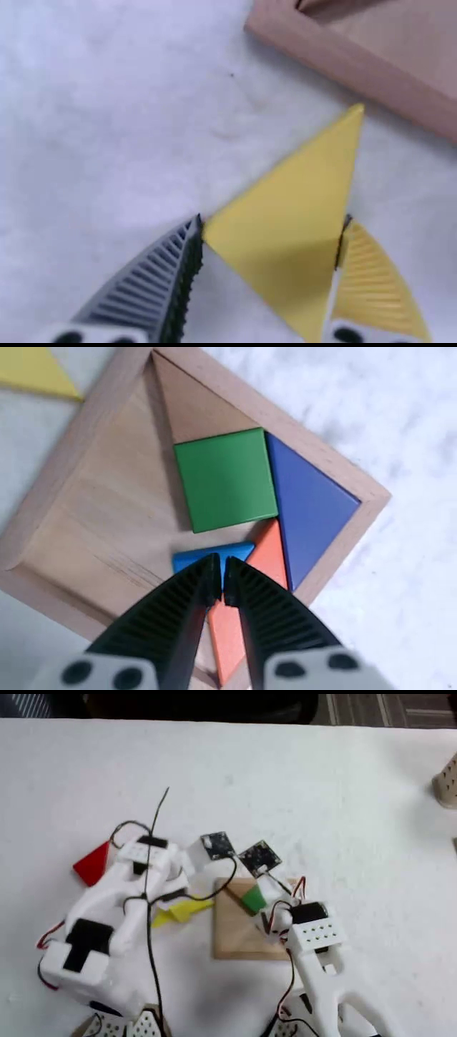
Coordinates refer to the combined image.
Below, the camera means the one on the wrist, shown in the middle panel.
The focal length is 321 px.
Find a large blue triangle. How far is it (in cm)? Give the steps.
Location: (311, 507)
Edges: (278, 512), (358, 499)
Apparent size = √((358 - 278)² + (512 - 499)²) = 81 px
Physical size ≈ 3.3 cm
Depth = focal length × physical size / apparent size = 321 × 3.3 / 81 = 13.1 cm
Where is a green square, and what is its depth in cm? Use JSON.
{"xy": [226, 478], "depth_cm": 12.4}
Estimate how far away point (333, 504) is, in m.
0.129
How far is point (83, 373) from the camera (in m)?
0.122
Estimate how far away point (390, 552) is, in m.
0.144
